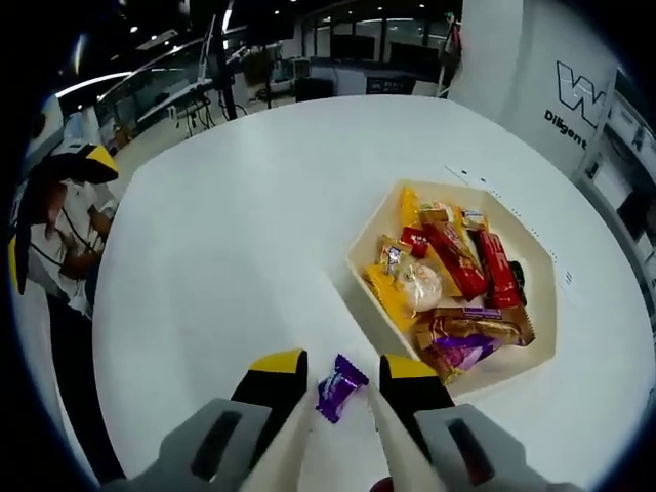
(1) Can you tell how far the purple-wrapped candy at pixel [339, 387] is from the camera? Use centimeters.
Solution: 12.0 centimeters
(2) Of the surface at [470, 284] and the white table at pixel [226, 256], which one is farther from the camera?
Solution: the white table at pixel [226, 256]
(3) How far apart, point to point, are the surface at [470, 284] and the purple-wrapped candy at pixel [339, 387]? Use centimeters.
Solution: 11.9 centimeters
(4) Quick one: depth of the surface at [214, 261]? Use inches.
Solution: 7.2 inches
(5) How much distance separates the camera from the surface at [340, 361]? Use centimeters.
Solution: 13.1 centimeters
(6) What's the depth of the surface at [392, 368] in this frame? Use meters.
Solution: 0.082 meters
